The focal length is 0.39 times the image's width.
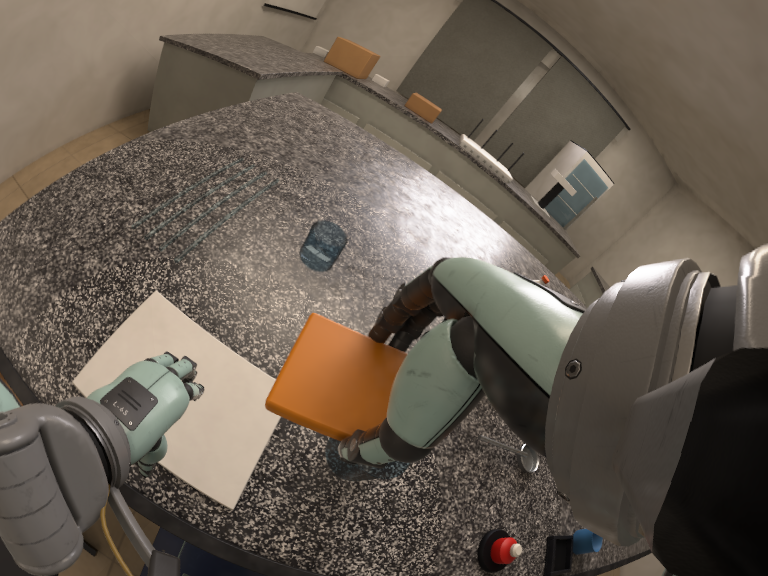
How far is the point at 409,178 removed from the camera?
142.8 centimetres

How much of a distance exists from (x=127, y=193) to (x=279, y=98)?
1103 mm

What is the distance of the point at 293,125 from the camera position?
1162mm

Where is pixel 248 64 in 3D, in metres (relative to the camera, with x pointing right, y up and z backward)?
(-0.891, 1.469, -1.410)

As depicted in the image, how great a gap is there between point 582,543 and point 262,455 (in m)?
0.987

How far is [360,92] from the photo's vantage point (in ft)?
8.700

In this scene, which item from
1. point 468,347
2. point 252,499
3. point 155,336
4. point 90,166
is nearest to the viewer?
point 468,347

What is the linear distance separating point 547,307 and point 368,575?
22.62 inches

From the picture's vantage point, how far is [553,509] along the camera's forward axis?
62.2 cm

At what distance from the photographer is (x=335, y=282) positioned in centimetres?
73.7

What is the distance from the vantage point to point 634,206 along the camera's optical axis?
3.973 metres

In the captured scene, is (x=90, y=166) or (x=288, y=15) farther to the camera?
(x=288, y=15)

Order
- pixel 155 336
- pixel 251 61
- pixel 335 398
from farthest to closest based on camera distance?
1. pixel 251 61
2. pixel 155 336
3. pixel 335 398

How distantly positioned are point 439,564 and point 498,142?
479.9 centimetres

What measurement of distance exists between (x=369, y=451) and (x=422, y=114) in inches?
130.47

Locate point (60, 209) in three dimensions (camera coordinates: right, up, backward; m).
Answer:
(-0.769, 0.187, -0.378)

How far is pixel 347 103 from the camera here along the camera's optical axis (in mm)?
2756

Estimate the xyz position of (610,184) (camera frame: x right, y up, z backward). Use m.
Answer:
(3.109, 1.421, -3.052)

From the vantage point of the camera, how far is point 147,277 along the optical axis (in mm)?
462

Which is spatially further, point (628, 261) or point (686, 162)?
point (628, 261)

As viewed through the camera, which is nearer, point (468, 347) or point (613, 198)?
point (468, 347)

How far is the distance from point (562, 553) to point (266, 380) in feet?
3.229

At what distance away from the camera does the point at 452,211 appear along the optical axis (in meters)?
1.459
